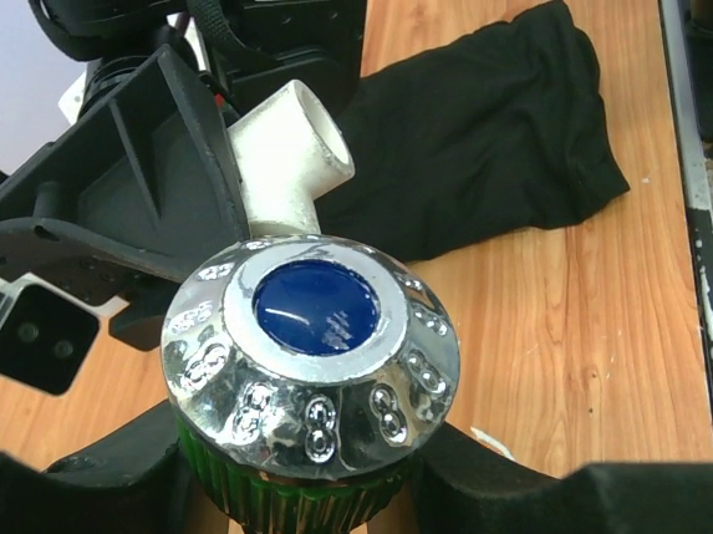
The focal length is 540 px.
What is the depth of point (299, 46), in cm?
23.7
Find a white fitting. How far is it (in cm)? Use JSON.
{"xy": [290, 148], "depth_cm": 14.0}
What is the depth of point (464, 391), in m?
0.350
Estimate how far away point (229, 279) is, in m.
0.082
